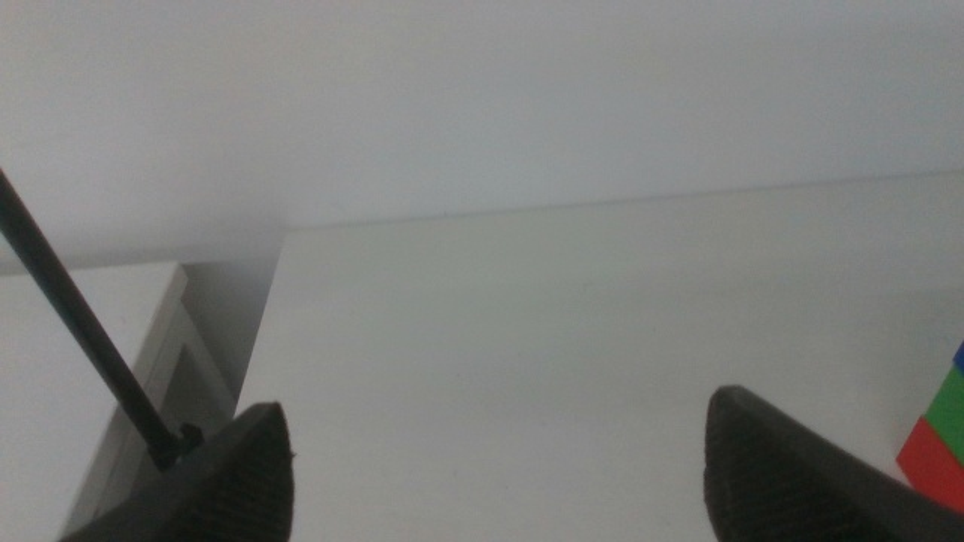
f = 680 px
Prompt: can u tell if the dark rod at (x=24, y=235) is left or right of gripper
Response: Pretty sure it's left.

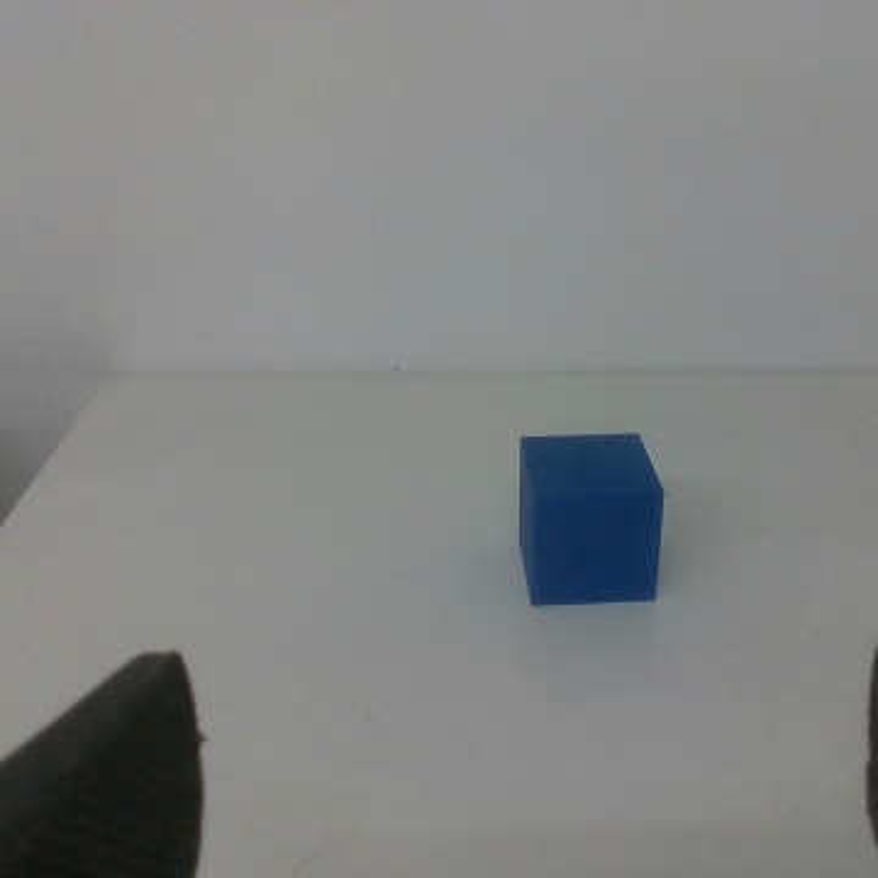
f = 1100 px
Prompt: can u tell if the small dark blue matte cube at (x=591, y=491) is left or right of gripper
Response: Pretty sure it's right.

